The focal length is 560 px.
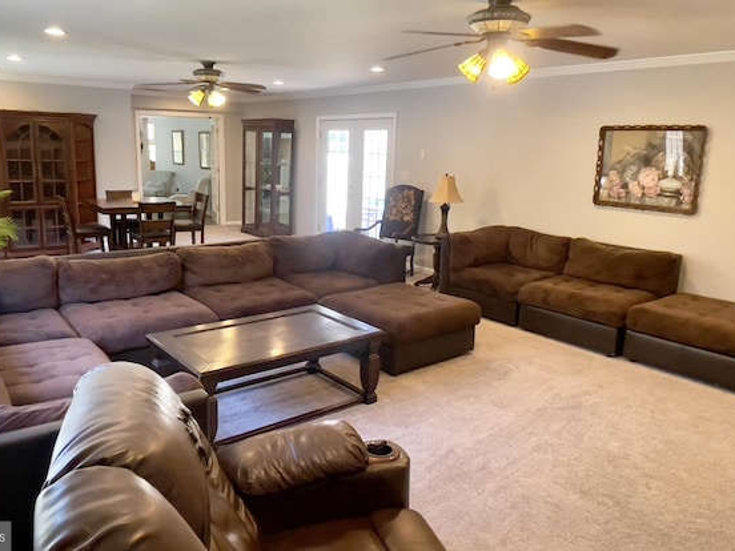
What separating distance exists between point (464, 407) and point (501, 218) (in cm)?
317

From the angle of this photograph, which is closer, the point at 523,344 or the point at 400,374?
the point at 400,374

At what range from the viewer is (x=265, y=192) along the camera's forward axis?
934 cm

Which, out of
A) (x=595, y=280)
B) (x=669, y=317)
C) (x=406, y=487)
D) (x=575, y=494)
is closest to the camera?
(x=406, y=487)

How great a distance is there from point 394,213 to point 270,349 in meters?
4.20

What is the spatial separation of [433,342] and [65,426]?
125 inches

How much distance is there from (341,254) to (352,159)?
10.3 feet

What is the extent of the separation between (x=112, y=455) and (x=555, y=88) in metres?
5.52

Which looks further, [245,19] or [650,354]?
[650,354]

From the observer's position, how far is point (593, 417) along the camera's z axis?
3445mm

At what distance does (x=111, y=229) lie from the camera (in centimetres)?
677

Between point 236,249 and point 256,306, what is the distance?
78 cm

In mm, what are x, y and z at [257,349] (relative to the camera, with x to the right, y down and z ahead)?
(-610, 410, 3103)

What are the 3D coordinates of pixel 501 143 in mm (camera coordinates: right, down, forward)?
(1430, -1419, 6086)

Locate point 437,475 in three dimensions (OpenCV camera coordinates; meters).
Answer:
(0.34, 0.98, 2.76)

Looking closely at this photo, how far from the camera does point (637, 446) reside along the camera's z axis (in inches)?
123

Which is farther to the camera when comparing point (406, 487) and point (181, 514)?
point (406, 487)

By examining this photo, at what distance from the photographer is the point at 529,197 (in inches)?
233

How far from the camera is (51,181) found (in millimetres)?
7288

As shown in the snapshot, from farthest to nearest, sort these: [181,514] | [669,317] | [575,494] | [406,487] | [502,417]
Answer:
[669,317] > [502,417] > [575,494] > [406,487] > [181,514]

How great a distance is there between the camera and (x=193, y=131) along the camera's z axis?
36.0ft

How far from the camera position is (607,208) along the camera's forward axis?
531 centimetres

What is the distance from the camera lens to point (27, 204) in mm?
7086
